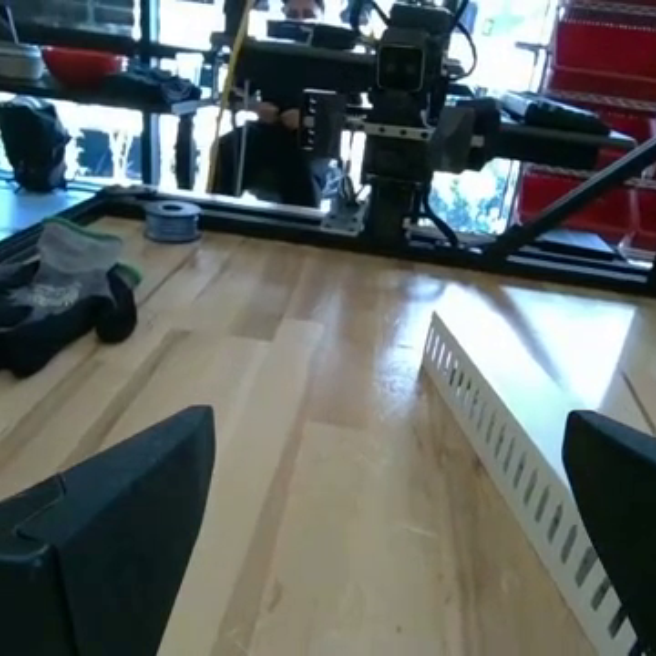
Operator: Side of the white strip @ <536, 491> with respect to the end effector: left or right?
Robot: Pretty sure it's right.
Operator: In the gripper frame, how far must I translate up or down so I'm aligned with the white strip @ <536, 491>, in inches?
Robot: Moving 5.5 inches down aligns it.
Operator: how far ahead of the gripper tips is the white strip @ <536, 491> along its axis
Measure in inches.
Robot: Looks like 7.2 inches.
